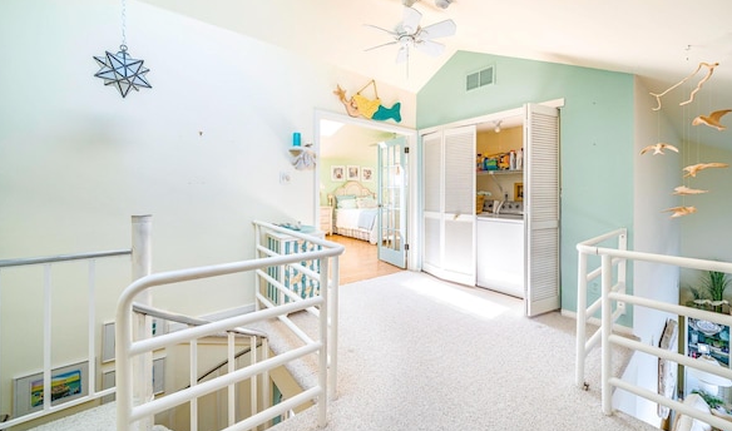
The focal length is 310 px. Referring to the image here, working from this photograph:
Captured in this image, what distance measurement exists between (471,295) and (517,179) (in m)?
1.80

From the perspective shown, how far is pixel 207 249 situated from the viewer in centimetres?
286

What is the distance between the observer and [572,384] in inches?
72.6

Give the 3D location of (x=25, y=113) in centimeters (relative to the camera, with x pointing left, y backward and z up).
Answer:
(222, -215, 67)

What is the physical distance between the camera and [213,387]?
1170mm

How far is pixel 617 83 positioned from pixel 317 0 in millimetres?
2740

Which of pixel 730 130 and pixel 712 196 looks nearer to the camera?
pixel 730 130

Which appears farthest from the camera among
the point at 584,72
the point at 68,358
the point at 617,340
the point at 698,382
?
the point at 698,382

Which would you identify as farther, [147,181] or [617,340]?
[147,181]

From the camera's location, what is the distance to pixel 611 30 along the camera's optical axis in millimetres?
1908

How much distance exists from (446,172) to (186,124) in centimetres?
292

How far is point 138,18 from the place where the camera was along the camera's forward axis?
2513mm

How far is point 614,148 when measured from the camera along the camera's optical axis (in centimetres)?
270

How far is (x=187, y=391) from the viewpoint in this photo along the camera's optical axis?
1.10 metres

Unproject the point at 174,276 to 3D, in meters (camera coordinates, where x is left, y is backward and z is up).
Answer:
(0.63, -1.06, -0.20)

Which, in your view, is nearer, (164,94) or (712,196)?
(164,94)

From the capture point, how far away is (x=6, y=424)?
1646mm

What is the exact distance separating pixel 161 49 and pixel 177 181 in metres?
1.06

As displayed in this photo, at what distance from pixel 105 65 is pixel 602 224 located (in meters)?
4.26

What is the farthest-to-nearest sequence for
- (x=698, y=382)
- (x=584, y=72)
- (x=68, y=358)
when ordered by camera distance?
(x=698, y=382)
(x=584, y=72)
(x=68, y=358)

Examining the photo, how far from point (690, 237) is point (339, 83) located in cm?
564

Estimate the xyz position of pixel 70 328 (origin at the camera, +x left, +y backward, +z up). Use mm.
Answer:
(2103, -2309, -814)

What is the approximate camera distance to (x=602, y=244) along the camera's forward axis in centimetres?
281
